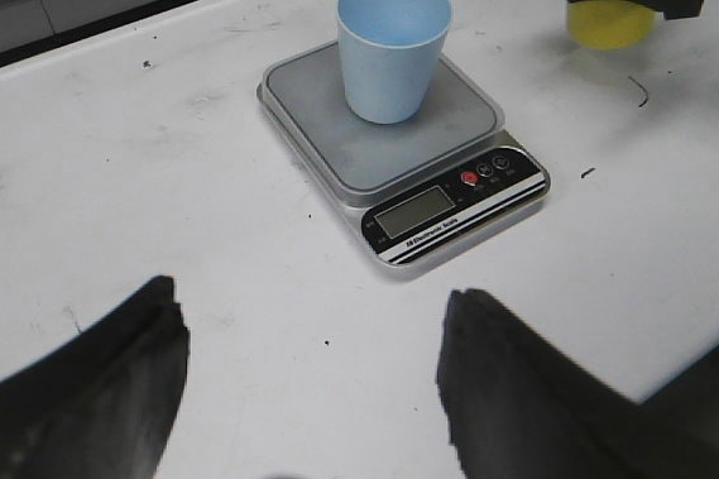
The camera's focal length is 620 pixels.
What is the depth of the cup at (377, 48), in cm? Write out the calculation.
Physical size ≈ 6.6 cm
Edges: (339, 48), (441, 48)
Size in the image = 441 − 339 = 102 px
Depth = focal length × physical size / size in the image = 620 × 6.6 / 102 = 40.1 cm
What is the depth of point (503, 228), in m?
0.437
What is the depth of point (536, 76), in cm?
53.6
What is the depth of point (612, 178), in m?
0.468
